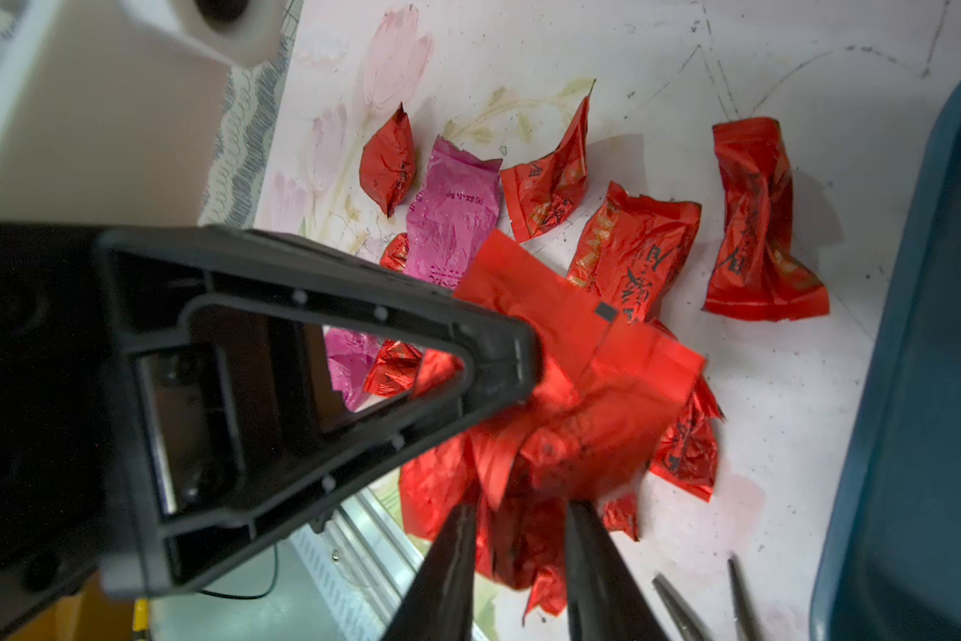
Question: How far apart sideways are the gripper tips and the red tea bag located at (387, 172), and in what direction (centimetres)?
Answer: 11.8 centimetres to the left

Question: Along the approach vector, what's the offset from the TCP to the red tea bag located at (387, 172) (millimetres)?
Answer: ~306 millimetres

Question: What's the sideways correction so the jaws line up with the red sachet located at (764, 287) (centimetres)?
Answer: 11.5 centimetres to the right

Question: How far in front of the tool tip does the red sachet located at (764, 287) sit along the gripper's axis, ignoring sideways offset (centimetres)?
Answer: ~10.9 centimetres

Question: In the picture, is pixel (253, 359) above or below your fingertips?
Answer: above

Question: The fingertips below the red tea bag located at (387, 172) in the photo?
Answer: yes

